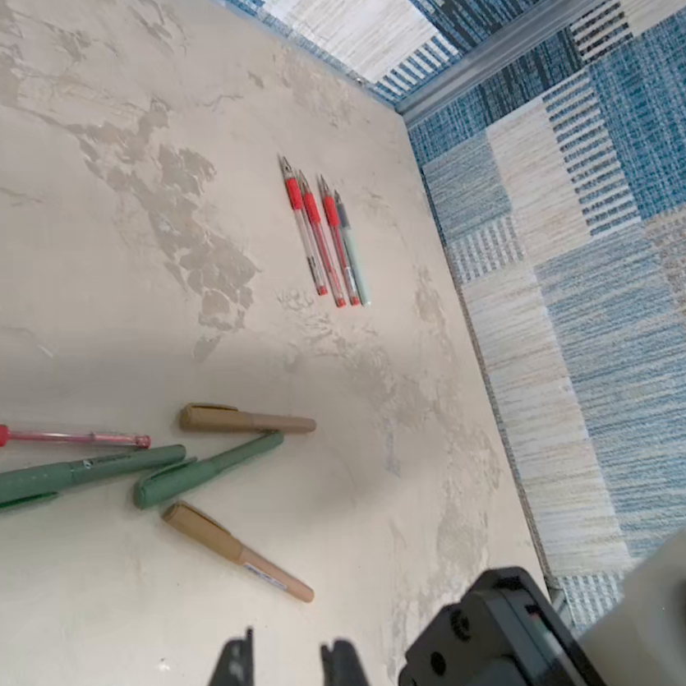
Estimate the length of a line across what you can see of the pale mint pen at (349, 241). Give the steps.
Actual size ≈ 12.4 cm
Endpoints: (336, 191), (365, 304)
Size in the image = √((365 − 336)² + (304 − 191)²) = 117 px
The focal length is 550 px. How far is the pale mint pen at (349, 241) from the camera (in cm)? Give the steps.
Depth = focal length × actual size / size in the image = 550 × 12.4 / 117 = 58.3 cm
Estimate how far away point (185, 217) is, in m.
0.428
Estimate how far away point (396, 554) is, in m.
0.512
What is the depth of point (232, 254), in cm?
45.7
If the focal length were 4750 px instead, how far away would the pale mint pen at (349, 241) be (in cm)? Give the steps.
Depth = focal length × actual size / size in the image = 4750 × 12.4 / 117 = 503.4 cm
